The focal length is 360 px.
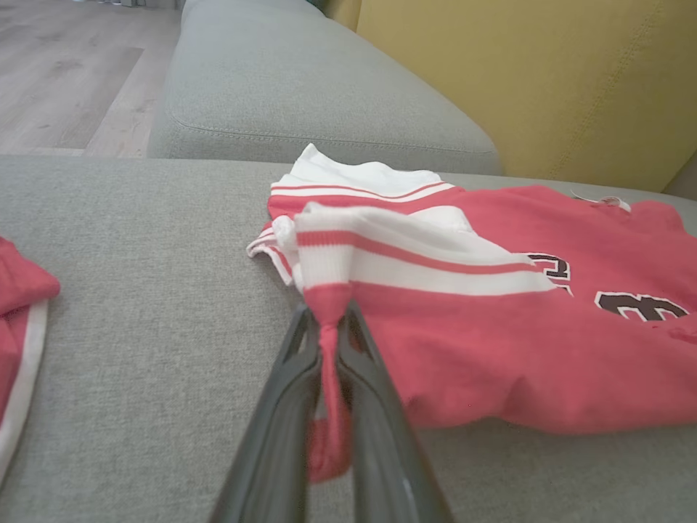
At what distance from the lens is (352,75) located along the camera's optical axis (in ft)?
2.06

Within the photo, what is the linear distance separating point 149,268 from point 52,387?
7.3 cm

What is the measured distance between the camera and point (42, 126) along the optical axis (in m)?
1.01

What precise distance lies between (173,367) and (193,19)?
1095 millimetres

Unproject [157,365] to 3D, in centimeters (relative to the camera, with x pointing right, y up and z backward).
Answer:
(-8.0, -4.4, -14.3)

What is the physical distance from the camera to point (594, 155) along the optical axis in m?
0.57

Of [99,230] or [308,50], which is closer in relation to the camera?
[99,230]

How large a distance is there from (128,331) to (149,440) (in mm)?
53

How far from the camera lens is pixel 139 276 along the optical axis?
177 millimetres

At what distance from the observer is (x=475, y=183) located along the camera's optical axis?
14.55 inches

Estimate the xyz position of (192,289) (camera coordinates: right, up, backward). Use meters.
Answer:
(-0.080, -0.014, -0.178)

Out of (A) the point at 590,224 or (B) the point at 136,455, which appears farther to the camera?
(A) the point at 590,224

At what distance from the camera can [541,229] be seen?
269mm

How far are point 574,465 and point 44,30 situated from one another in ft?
8.96

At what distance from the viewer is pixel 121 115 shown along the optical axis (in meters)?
1.15

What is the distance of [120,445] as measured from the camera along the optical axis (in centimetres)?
11.7

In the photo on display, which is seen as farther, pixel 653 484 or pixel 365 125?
pixel 365 125
